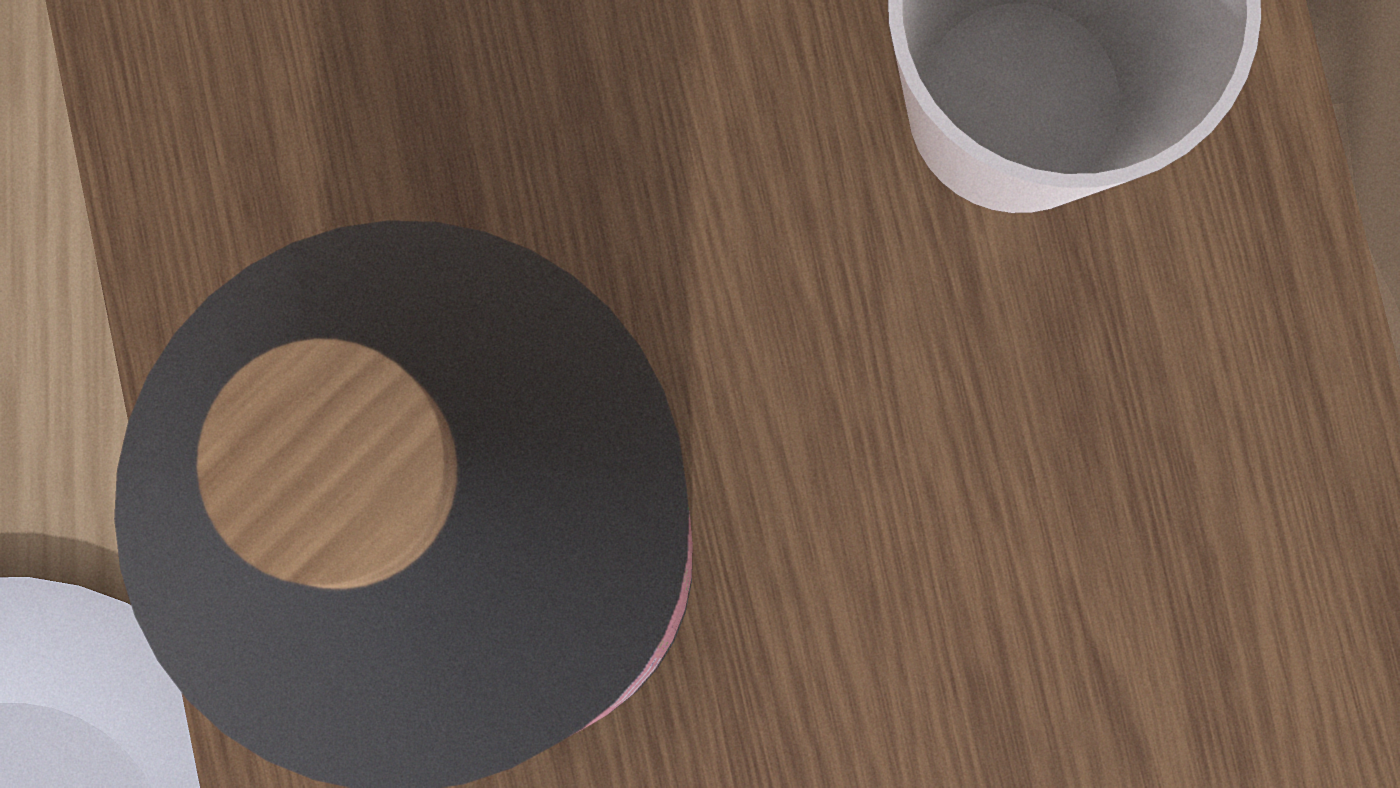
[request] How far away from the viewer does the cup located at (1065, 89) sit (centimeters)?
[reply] 61.3 cm.
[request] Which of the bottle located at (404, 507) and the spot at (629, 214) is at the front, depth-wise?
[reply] The bottle located at (404, 507).
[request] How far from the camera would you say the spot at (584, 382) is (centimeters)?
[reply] 35.5 cm.
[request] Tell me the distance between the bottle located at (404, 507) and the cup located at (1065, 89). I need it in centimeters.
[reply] 35.5 cm.
